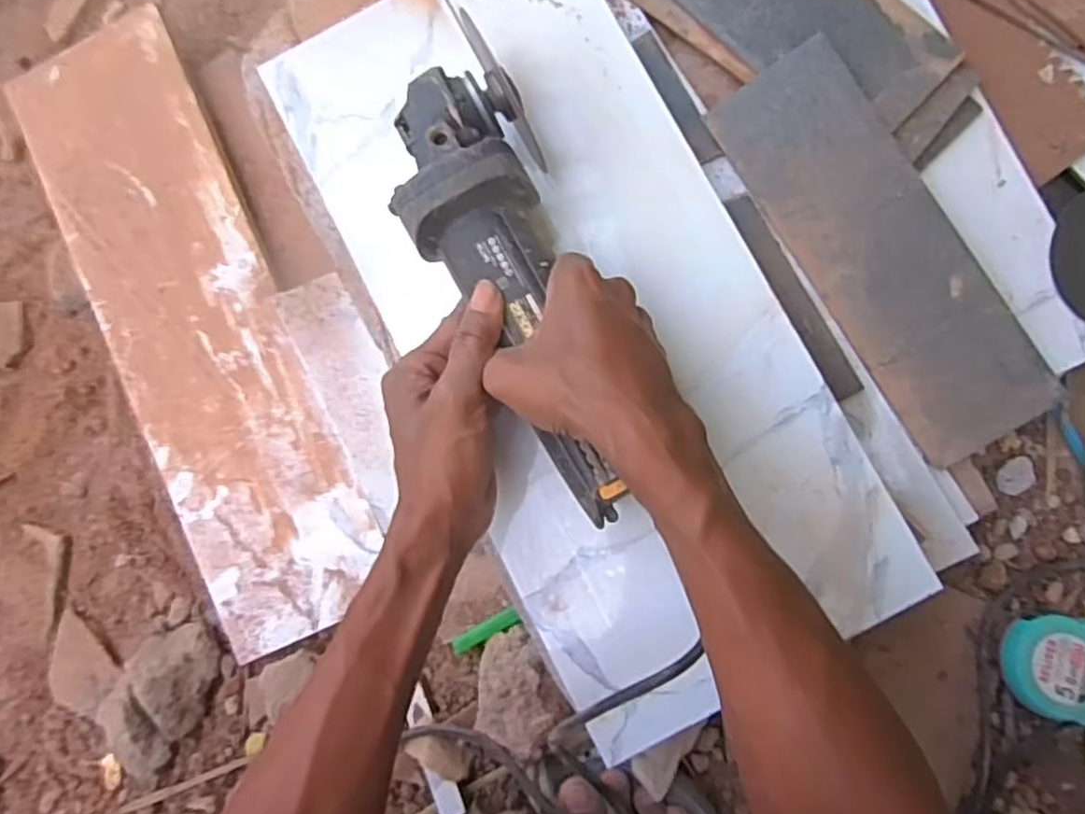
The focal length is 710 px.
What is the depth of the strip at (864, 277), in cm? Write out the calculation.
Endpoints: (760, 72), (1005, 437)
Actual size ≈ 29.9 cm
Size in the image = sqrt((1005 - 760)^2 + (437 - 72)^2) = 440 px
Distance = focal length * actual size / size in the image = 710 * 29.9 / 440 = 48.2 cm
